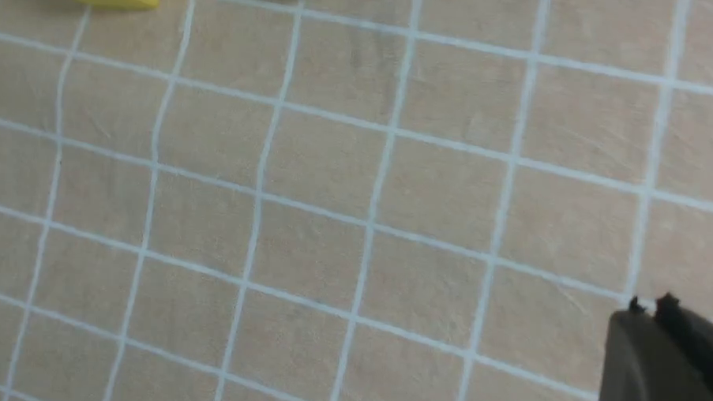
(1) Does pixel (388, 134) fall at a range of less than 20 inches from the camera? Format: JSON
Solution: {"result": true}
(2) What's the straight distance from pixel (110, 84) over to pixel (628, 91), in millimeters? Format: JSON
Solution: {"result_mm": 213}
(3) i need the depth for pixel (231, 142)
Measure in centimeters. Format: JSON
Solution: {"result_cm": 30.0}
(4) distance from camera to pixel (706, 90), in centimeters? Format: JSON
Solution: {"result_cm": 25.6}
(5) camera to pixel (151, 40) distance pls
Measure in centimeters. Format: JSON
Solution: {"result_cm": 31.1}
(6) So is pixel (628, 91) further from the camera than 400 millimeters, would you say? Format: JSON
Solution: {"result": false}
